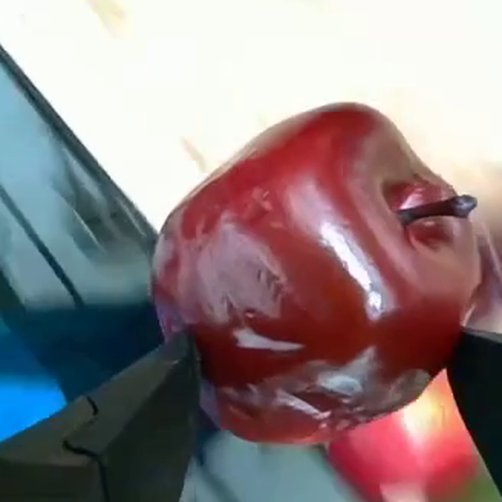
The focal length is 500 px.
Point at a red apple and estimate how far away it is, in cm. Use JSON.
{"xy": [314, 273], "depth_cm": 9.6}
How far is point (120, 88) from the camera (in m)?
0.411
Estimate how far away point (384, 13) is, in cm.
26.3
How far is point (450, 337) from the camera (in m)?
0.102
